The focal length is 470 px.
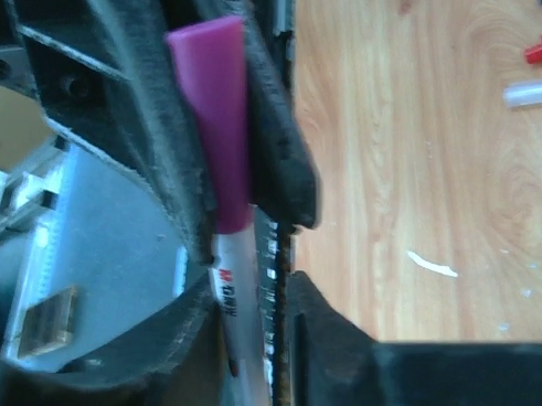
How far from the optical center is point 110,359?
0.252ft

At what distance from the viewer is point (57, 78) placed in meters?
0.126

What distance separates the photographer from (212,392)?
0.114m

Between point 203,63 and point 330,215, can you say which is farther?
point 330,215

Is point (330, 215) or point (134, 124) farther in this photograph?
point (330, 215)

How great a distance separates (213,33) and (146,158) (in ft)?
0.121

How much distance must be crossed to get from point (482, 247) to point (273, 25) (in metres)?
0.328

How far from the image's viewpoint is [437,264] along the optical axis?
0.918 ft

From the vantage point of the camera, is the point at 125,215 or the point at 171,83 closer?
the point at 171,83

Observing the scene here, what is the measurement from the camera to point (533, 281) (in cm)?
23.9

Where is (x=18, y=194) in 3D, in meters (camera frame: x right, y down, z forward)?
(-0.501, -0.016, 0.942)

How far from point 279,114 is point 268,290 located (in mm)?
297

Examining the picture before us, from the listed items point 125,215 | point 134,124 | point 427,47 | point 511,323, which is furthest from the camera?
point 125,215

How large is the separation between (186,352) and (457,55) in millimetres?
303

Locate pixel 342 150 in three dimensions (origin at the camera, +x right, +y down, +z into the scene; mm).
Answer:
(55, -40, 366)

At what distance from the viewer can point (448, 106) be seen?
311mm

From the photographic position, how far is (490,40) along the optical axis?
1.001 feet

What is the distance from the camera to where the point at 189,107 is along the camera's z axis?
0.084 m

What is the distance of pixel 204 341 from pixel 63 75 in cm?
8.0

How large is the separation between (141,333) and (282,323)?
0.898ft

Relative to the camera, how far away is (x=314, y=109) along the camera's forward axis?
16.02 inches

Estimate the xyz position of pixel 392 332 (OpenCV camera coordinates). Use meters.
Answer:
(0.074, 0.079, 0.286)

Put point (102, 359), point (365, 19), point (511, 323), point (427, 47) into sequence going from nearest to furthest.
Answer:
point (102, 359)
point (511, 323)
point (427, 47)
point (365, 19)
